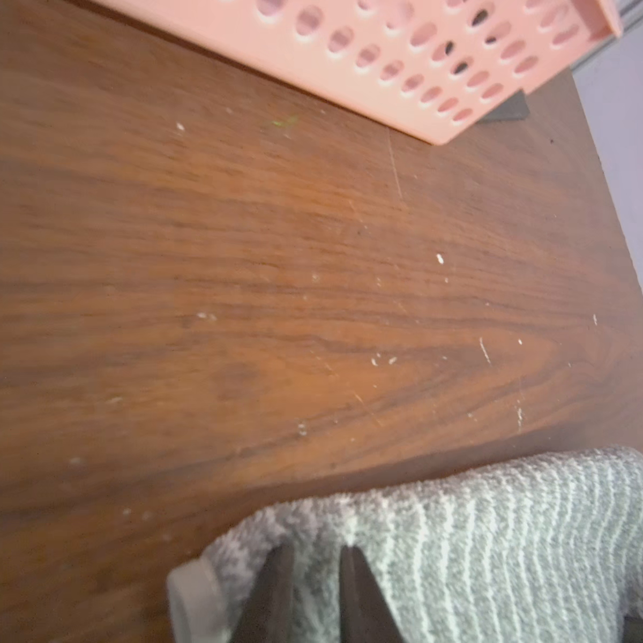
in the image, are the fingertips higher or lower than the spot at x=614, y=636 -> Higher
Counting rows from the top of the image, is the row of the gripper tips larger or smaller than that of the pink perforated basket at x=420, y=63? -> Larger
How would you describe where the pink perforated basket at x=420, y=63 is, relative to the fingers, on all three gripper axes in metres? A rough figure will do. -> Right by 0.04 meters, up by 0.12 meters, forward by 0.11 meters
